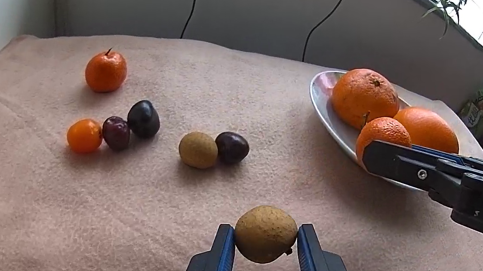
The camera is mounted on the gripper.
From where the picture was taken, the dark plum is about 18.4 cm away.
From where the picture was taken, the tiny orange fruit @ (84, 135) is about 15.0 cm away.
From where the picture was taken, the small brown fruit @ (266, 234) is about 11.1 cm away.
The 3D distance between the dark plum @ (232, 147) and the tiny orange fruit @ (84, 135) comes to 10.6 cm.
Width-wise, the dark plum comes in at 2.3 cm.
